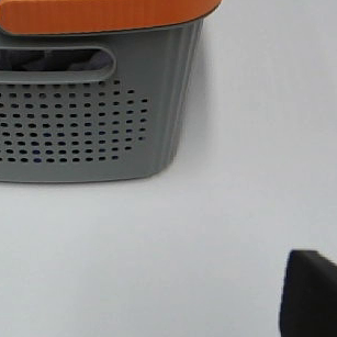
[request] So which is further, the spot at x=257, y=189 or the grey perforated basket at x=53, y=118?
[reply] The spot at x=257, y=189.
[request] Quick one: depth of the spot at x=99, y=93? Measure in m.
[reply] Approx. 0.372 metres.
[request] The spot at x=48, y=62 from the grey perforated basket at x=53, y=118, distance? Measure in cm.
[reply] Approx. 4.6 centimetres.
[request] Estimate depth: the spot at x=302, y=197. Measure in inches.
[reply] Approx. 18.5 inches.
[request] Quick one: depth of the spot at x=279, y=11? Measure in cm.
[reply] Approx. 65.1 centimetres.
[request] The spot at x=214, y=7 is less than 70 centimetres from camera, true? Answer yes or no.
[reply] Yes.
